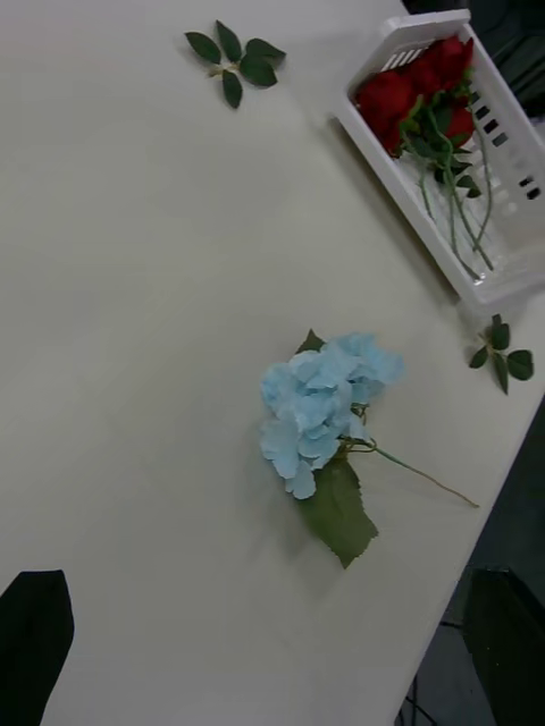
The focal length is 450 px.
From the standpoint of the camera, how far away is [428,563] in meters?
0.450

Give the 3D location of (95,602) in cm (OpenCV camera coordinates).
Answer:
(-11.4, 15.8, 29.0)

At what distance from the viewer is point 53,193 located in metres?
0.358

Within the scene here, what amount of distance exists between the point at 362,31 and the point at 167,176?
0.523 metres

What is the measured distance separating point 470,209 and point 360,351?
1.513ft

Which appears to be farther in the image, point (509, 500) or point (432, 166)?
point (509, 500)

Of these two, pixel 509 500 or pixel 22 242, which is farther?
pixel 509 500

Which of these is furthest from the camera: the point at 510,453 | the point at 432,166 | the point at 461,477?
the point at 432,166

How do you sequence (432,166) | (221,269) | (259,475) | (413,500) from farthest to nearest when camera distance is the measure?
(432,166), (413,500), (221,269), (259,475)

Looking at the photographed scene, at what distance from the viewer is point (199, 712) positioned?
302mm

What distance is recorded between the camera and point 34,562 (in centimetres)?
27.9

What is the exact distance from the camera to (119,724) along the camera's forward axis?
0.911ft

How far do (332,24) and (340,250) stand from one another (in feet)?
1.338

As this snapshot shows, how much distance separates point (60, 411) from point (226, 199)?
0.265 meters

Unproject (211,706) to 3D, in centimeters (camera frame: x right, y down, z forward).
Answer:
(-4.1, 24.1, 30.8)

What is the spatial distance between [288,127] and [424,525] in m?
0.483

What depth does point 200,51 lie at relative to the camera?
0.478 m

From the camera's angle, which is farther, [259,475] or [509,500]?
[509,500]

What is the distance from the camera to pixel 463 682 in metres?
1.424

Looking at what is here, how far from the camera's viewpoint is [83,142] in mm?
385

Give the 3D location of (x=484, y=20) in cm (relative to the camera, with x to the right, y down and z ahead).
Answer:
(140.5, -225.2, 289.0)

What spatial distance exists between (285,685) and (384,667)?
104 millimetres

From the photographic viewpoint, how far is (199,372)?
0.379 meters
